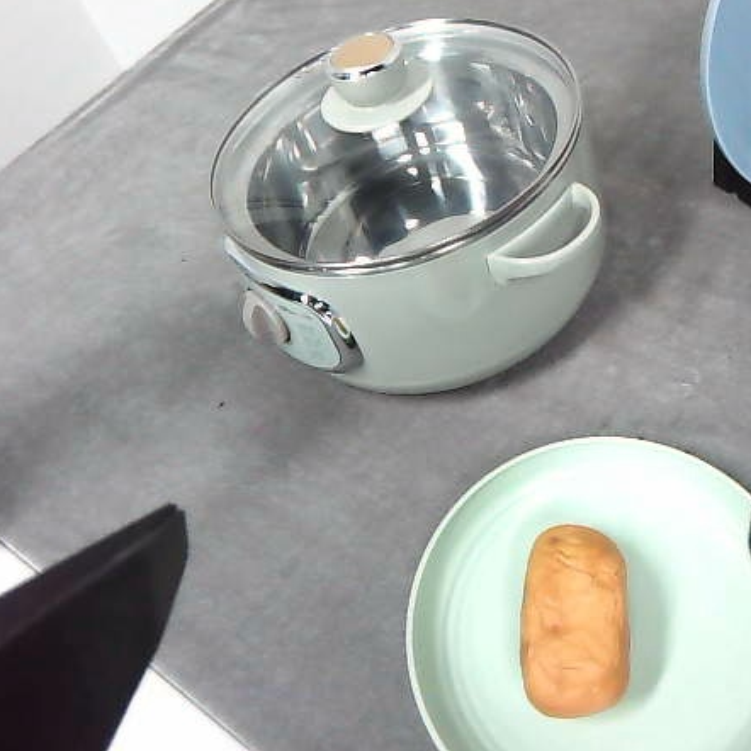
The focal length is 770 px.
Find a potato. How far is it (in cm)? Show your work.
Pixel: (575, 619)
Edge pixels: (575, 525), (575, 716)
Size in pixels = 716 - 525 = 191 px
Real size ≈ 8.7 cm
Depth = focal length * real size / size in pixels = 770 * 8.7 / 191 = 35.1 cm
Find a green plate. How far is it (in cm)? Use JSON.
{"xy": [711, 532], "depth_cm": 41.4}
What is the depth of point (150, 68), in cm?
91.9
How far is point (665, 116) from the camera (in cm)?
64.8
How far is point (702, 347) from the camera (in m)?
0.497
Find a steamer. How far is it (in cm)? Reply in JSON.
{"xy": [418, 226], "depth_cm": 59.3}
